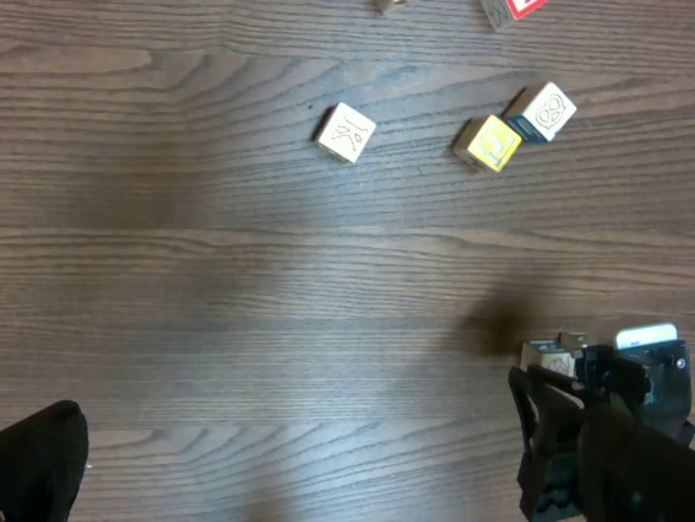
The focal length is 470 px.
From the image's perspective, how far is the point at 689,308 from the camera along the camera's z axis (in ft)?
1.395

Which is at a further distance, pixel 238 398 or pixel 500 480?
pixel 500 480

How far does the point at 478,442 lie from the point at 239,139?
0.324 meters

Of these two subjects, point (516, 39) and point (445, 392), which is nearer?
point (516, 39)

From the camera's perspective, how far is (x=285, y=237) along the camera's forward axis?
1.156 feet

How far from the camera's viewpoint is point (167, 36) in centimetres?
31.1

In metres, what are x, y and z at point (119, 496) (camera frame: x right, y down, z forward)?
(-0.186, 0.192, 0.373)

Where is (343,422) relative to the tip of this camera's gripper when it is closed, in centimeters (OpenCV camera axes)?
(0.2, 10.1, 29.7)

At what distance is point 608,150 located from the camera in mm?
381

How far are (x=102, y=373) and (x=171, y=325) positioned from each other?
0.215ft

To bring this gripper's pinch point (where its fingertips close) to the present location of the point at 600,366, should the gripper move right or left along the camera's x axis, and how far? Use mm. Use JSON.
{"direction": "right", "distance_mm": 146}

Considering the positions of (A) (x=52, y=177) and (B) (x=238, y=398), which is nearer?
(A) (x=52, y=177)

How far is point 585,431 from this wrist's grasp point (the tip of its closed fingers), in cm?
5.0

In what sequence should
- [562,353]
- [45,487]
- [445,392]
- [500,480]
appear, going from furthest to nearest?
[500,480]
[445,392]
[562,353]
[45,487]

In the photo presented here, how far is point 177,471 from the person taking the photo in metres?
0.377

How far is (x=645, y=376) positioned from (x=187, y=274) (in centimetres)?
29.2

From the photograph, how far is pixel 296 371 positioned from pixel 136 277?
5.59 inches

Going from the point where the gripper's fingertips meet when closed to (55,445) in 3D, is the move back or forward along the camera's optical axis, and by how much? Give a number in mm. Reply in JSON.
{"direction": "back", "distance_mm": 19}

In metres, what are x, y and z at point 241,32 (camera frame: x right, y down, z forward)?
(-0.073, -0.157, 0.319)

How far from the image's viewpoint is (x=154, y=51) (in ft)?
1.022

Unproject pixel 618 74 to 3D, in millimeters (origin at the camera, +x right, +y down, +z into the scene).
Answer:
(209, -144, 370)

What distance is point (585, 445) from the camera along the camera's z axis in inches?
3.43

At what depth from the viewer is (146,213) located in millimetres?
332

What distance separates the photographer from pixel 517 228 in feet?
1.254

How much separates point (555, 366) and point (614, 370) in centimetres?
11.9

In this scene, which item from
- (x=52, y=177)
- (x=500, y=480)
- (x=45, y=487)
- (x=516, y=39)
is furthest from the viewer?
(x=500, y=480)

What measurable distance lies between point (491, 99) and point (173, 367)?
0.317 m
